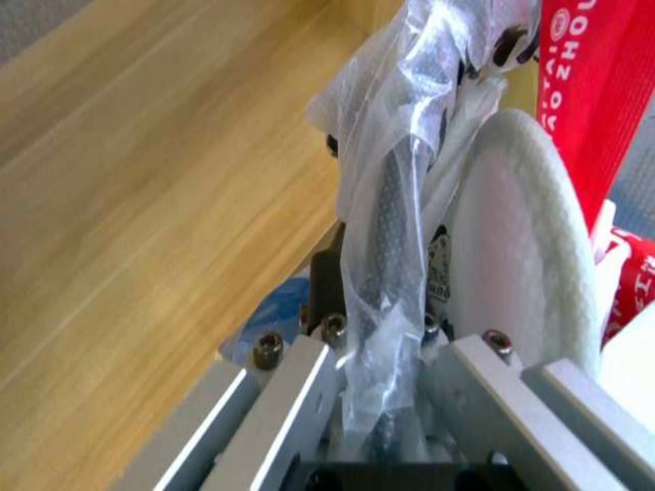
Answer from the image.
Distance from pixel column 224, row 242 to pixel column 314, row 202?
(A) 21.1cm
(B) 9.8cm
(C) 14.4cm
(D) 30.8cm
(B)
Need depth of pixel column 121, row 271 from the camera.
(A) 18.9cm
(B) 11.0cm
(C) 32.6cm
(D) 56.0cm
(C)
50cm — is pixel column 104, row 175 closer than that to the camera?
(A) No
(B) Yes
(B)
Please report the distance between the lens and pixel column 314, row 202.
(A) 35.3cm
(B) 138.5cm
(C) 274.2cm
(D) 69.9cm
(A)
Q: distance between pixel column 175, row 284 and pixel column 121, row 271?
(A) 3.8cm
(B) 7.8cm
(C) 5.5cm
(C)
Say the depth of pixel column 224, row 242.
(A) 54.4cm
(B) 34.0cm
(C) 87.0cm
(B)
Depth reading at pixel column 109, row 321?
(A) 57.7cm
(B) 31.2cm
(B)
For this image, determine the depth of pixel column 175, row 284.
(A) 78.7cm
(B) 50.6cm
(C) 122.5cm
(D) 32.5cm
(D)
